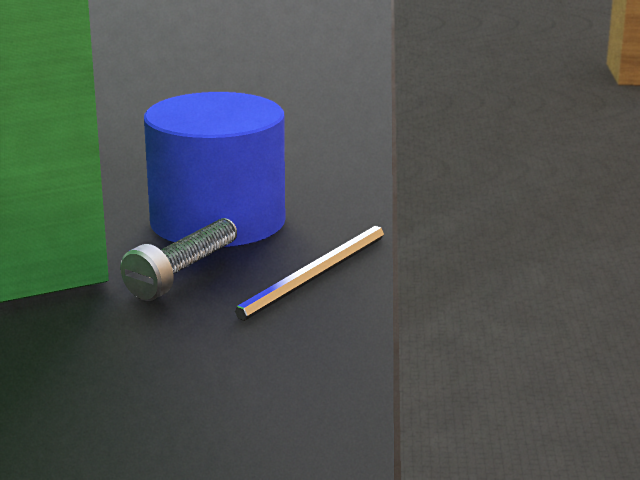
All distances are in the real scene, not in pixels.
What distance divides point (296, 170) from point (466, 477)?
1.285m

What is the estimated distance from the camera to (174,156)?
18.65 inches

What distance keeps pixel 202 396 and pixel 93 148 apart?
10.0 cm

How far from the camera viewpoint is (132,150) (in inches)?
23.04

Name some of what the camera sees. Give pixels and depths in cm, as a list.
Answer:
- cylinder (215, 165): 47.1 cm

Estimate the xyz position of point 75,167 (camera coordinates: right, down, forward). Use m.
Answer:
(-0.083, -0.025, 0.432)

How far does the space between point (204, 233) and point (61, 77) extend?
0.266ft

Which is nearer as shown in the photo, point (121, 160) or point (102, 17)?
point (121, 160)

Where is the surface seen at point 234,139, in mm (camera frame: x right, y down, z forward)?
(-31, -37, 469)

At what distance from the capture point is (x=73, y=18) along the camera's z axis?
412 millimetres

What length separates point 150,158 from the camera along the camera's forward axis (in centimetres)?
48.5

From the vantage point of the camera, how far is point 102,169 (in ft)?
1.846

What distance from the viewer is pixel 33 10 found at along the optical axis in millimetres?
406

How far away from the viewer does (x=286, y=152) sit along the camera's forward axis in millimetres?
583

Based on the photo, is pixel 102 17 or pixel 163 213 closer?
pixel 163 213

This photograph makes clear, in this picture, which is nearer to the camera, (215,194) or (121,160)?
(215,194)

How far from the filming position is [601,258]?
8.005ft

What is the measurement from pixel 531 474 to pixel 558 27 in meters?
2.494
